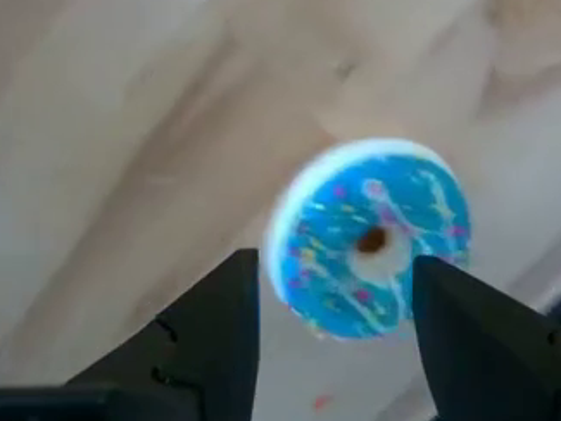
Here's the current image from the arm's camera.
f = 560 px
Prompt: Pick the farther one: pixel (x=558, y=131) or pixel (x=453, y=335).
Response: pixel (x=558, y=131)

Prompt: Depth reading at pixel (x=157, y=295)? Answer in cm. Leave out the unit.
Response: 14

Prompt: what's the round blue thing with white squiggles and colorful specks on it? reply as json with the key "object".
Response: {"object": "donut"}

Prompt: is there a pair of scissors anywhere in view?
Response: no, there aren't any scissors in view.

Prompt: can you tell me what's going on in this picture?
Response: a toy-like donut with blue icing and colorful sprinkles sits on a pale, wood-look surface. two dark gripper fingers reach in from the bottom of the view, on either side of its lower part. the picture is fairly blurry.

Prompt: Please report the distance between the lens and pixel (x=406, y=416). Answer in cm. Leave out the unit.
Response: 18

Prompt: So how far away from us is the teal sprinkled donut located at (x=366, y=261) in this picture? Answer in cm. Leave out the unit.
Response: 13

